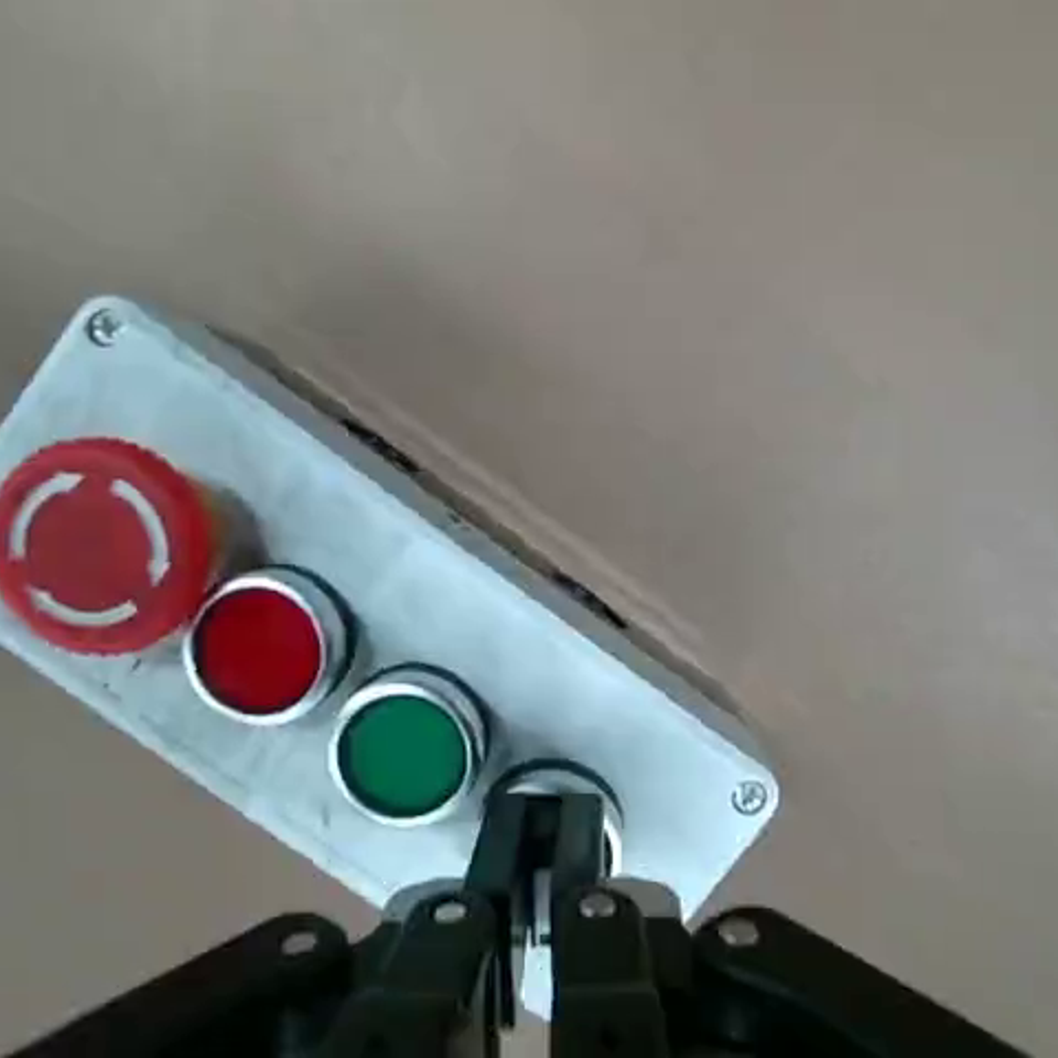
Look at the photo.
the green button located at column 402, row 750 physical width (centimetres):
2
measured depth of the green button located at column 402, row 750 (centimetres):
16
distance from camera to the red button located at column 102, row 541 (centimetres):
15
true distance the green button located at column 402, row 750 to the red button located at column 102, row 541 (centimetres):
6
